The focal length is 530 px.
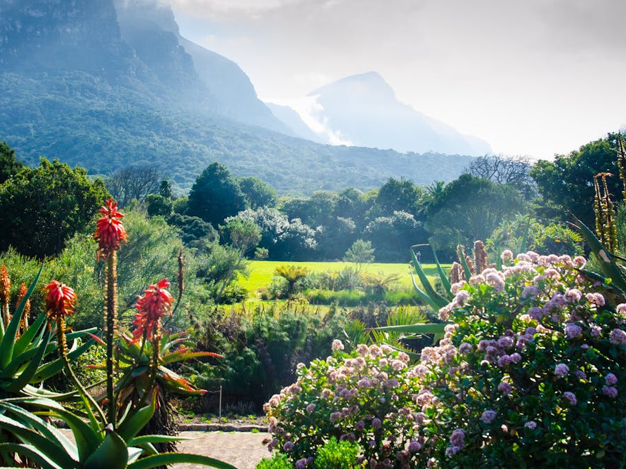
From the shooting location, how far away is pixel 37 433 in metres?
2.79

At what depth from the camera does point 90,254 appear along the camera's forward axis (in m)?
15.6

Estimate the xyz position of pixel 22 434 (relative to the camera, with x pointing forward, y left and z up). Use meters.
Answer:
(2.74, 1.50, -1.03)

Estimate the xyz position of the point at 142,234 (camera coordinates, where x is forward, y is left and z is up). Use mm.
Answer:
(18235, 5883, -15)

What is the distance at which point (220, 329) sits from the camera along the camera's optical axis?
11384 mm

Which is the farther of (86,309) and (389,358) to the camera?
(86,309)

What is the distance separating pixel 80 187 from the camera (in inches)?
984

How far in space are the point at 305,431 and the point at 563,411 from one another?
7.65 ft

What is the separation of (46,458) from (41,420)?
0.91 feet

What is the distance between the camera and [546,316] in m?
3.39

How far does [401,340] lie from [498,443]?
10743 mm

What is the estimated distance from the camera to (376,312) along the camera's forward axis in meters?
14.8

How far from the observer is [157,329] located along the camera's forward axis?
9.09 feet

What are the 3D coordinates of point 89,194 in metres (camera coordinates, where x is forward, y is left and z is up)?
(25.07, 10.57, 1.88)

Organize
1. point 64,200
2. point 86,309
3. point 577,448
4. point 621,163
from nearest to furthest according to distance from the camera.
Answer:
1. point 577,448
2. point 621,163
3. point 86,309
4. point 64,200

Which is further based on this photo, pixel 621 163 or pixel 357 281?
pixel 357 281

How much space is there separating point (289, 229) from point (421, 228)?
1335cm

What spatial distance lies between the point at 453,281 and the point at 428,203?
155ft

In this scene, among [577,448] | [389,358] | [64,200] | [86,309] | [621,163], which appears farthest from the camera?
[64,200]

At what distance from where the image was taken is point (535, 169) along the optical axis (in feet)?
126

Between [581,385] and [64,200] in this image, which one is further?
[64,200]

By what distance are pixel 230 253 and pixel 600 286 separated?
2330cm

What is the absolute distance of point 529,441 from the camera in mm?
3012
